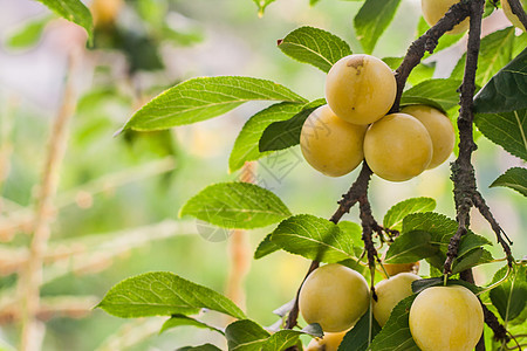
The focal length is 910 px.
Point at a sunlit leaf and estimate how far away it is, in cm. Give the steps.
Pixel: (237, 206)
Edges: (185, 204), (288, 210)
Size in pixels = √((288 - 185)² + (210 - 204)²) = 103 px
Physical size ≈ 4.7 cm
Depth = focal length · physical size / size in pixels = 910 · 4.7 / 103 = 41.5 cm
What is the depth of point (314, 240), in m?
0.369
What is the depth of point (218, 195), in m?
0.413
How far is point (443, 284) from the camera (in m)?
0.331
